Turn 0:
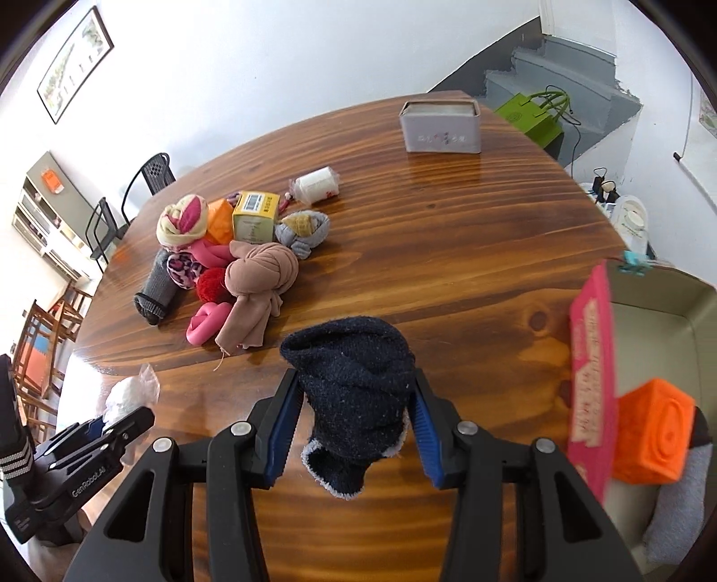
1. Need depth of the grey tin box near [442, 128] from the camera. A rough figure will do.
~29 centimetres.
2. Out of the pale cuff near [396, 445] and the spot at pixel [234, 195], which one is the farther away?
The spot at pixel [234, 195].
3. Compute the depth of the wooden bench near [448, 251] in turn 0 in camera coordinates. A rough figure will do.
~23 centimetres.
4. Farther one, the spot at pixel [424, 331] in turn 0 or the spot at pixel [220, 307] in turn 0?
The spot at pixel [220, 307] in turn 0.
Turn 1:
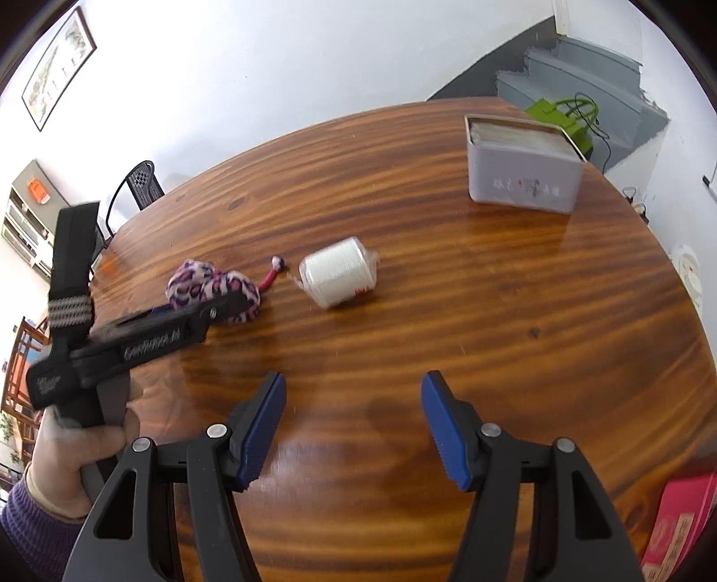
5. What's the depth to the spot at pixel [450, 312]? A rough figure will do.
~18 centimetres.
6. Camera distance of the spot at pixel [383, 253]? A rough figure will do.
~22 centimetres.
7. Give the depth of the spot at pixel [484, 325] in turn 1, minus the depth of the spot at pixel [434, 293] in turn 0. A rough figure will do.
-5 centimetres.
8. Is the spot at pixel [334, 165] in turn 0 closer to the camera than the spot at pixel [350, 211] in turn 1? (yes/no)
No.
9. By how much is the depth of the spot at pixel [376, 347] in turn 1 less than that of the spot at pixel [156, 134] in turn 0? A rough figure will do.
128 centimetres.
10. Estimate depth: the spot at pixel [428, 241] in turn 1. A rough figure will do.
~21 centimetres.
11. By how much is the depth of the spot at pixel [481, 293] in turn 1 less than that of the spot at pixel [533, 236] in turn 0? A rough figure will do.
4 centimetres.
